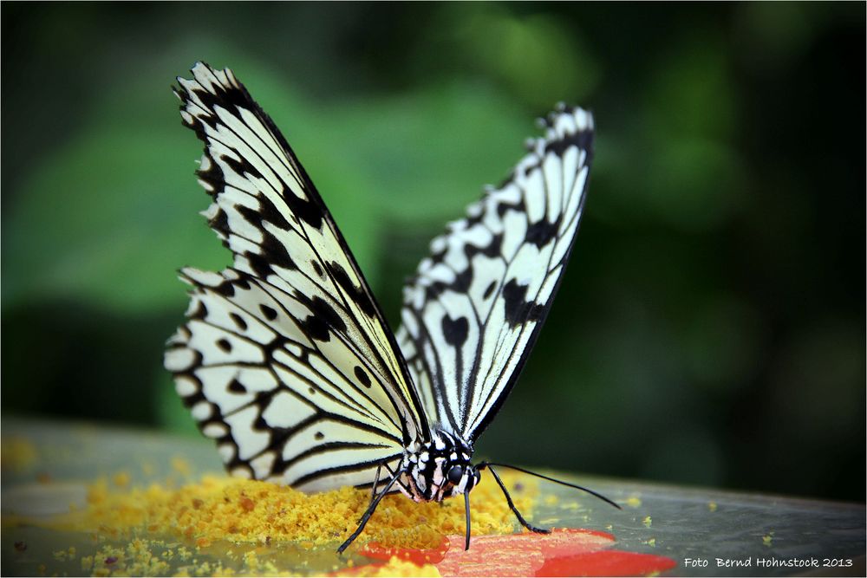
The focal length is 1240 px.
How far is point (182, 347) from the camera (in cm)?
19.4
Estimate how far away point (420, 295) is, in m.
0.218
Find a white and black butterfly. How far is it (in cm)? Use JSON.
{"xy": [331, 333], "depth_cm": 18.0}
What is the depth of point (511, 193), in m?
0.212
